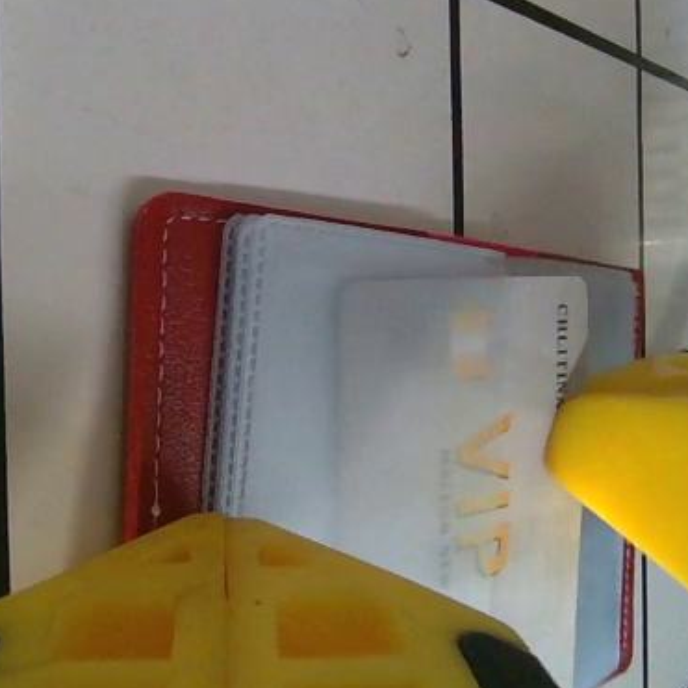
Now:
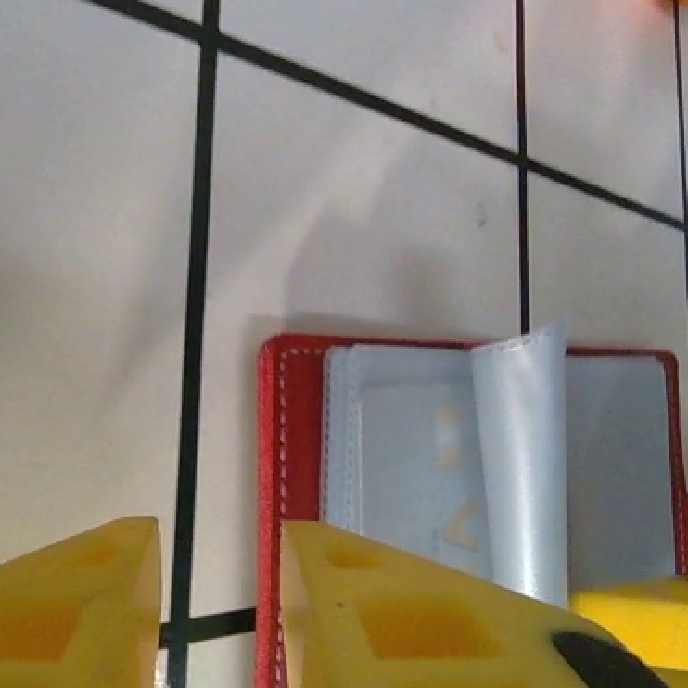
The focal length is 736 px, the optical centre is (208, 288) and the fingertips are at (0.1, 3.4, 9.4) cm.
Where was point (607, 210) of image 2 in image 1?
[553, 42]
